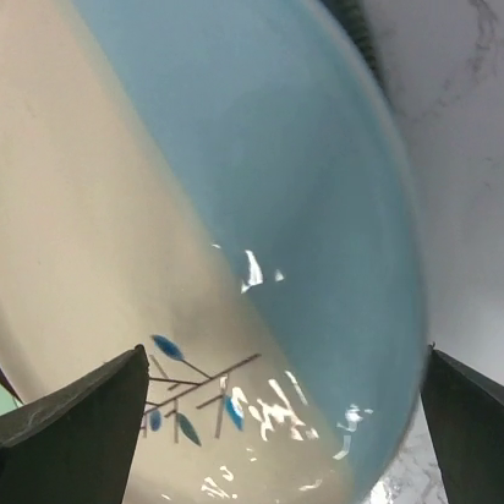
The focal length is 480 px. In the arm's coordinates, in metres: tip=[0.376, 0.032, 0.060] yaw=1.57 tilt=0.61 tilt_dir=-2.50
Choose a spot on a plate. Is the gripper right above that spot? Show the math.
Plate: at (175, 176)
Where the gripper would land: (297, 343)
Gap right in the image ≈ -0.048 m
Gap up in the image ≈ 0.051 m
Image right, in the arm's axes = (cos(yaw), sin(yaw)) = (cos(1.57), sin(1.57)) = (0.001, 1.000)
Image up, in the arm's axes = (-sin(yaw), cos(yaw)) = (-1.000, 0.001)
Move = gap right * image right + gap up * image up = -0.048 * (0.001, 1.000) + 0.051 * (-1.000, 0.001) = (-0.051, -0.048) m
Target = tip + move = (0.376, 0.032) + (-0.051, -0.048) = (0.325, -0.016) m
Distance to move = sqrt((-0.051)^2 + (-0.048)^2) = 0.070 m
Lined up (within 0.02 m)? 0.070 >= 0.02, so no
